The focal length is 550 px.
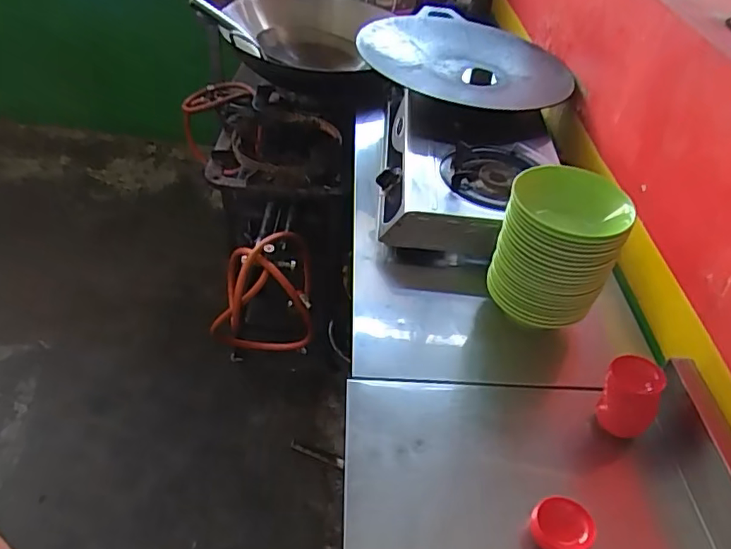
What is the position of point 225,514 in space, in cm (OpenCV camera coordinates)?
(-40.7, 69.9, 157.2)

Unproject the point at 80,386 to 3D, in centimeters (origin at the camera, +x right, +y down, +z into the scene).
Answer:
(-94.7, 37.3, 182.2)

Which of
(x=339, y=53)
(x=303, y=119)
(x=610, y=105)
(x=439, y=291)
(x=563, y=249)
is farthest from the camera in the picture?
(x=339, y=53)

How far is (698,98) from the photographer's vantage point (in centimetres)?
87.2

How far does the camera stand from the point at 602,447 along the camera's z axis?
840 mm

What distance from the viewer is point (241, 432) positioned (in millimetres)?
1744

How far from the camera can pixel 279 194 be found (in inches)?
55.66

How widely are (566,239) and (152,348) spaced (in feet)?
5.23

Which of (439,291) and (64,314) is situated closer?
(439,291)

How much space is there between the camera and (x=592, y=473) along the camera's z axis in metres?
0.82

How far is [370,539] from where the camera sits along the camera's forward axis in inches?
26.85

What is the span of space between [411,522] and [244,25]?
1573mm

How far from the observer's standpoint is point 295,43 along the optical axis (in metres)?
1.91

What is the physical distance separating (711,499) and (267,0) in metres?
1.86

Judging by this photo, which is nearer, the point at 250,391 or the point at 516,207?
the point at 516,207

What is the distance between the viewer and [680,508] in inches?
30.29

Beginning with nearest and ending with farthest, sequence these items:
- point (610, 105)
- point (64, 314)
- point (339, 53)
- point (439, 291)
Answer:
point (439, 291), point (610, 105), point (339, 53), point (64, 314)

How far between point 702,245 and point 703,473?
0.35 meters

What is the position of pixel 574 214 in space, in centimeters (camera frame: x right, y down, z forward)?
(31.7, -9.1, 83.7)

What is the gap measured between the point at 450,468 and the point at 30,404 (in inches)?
61.65

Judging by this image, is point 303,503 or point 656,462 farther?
point 303,503

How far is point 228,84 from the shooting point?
1968 millimetres

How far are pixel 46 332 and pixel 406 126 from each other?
147.3 cm
